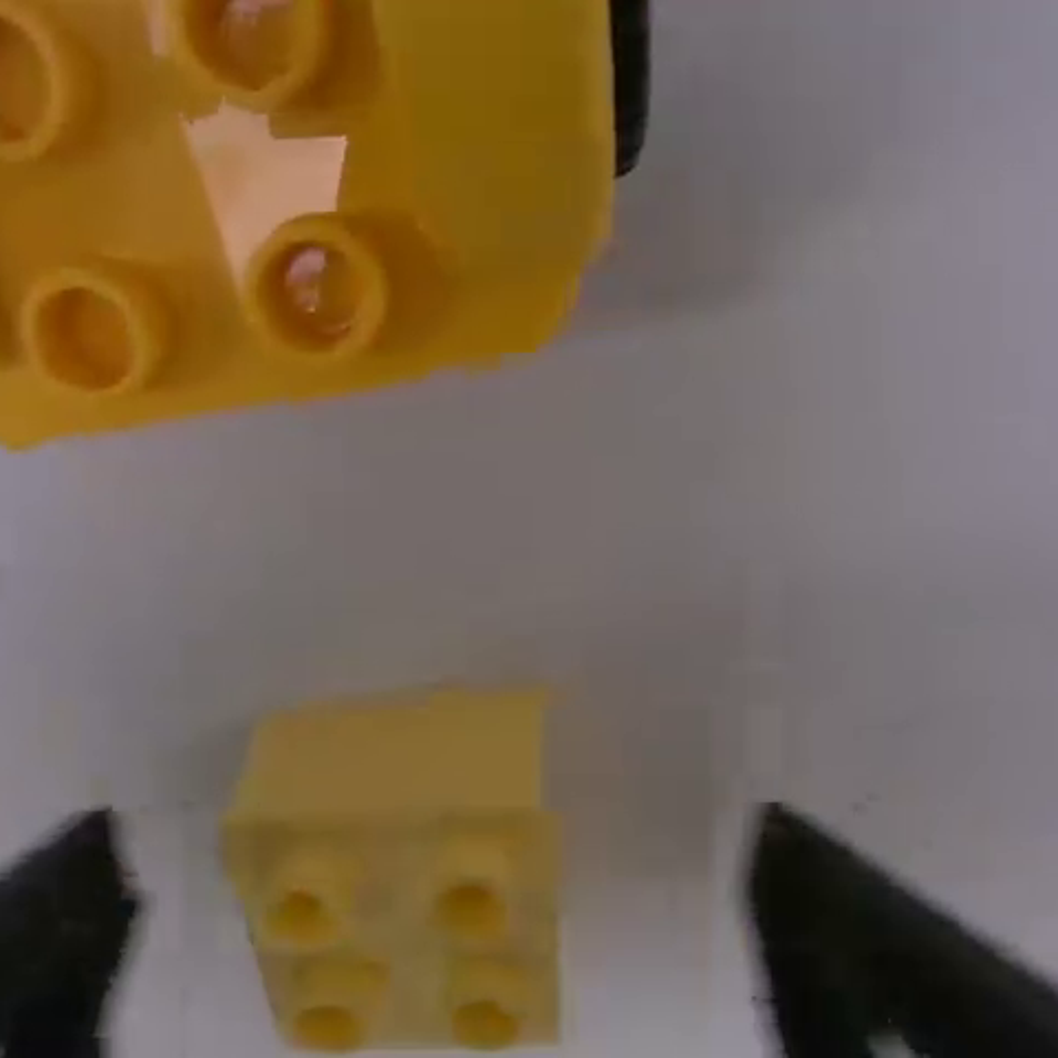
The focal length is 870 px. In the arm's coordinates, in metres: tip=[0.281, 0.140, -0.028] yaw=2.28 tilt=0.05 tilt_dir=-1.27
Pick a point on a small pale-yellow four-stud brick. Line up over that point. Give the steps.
Small pale-yellow four-stud brick: pixel (397, 884)
Going straight down, the gripper lands at: (438, 856)
Error right in the picture ~ -0.003 m
Error up in the picture ~ 0.008 m (measured in the arm's xy plane; from this camera angle, the point appears below the landing spot)
Picture right, in the arm's axes = (cos(yaw), sin(yaw)) = (cos(2.28), sin(2.28)) = (-0.651, 0.759)
Picture up, in the arm's axes = (-sin(yaw), cos(yaw)) = (-0.759, -0.651)
Move = error right * picture right + error up * picture up = -0.003 * (-0.651, 0.759) + 0.008 * (-0.759, -0.651) = (-0.004, -0.007) m
New position = tip + move = (0.281, 0.140) + (-0.004, -0.007) = (0.277, 0.133) m
Distance to move = sqrt((-0.004)**2 + (-0.007)**2) = 0.008 m
Already lined up (within 0.02 m)? 0.008 < 0.02, so yes
